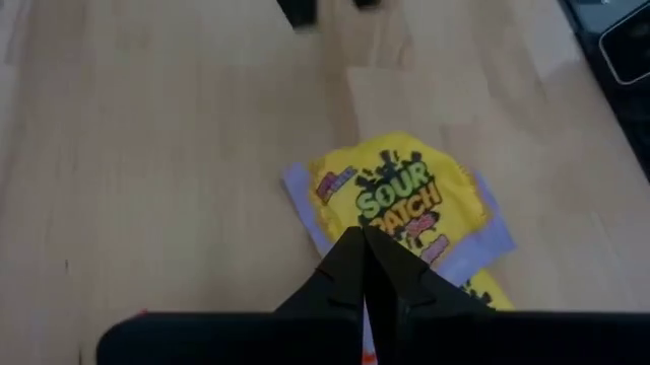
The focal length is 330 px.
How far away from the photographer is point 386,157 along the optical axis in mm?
142

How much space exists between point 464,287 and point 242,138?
0.113 m

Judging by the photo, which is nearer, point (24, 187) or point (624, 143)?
point (24, 187)

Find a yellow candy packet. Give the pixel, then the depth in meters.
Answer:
(407,219), 0.136 meters

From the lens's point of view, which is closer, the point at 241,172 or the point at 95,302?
the point at 95,302

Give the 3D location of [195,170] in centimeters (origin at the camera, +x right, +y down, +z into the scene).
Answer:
(-5.3, -0.6, 13.2)

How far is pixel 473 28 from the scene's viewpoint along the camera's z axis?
21.8 cm

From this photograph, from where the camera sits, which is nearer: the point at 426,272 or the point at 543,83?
the point at 426,272

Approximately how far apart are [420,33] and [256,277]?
0.172 metres

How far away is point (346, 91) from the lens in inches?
6.62

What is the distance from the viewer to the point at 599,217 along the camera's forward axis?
0.613 ft

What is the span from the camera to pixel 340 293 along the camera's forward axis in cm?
6.4

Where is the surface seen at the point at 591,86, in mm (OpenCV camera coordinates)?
(189, -71, 233)

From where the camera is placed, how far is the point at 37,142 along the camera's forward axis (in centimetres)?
11.9

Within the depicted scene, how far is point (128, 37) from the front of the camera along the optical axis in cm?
14.5

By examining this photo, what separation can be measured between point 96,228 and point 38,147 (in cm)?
3.8

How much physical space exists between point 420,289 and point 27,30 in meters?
0.178

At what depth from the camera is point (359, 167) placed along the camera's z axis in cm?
14.0
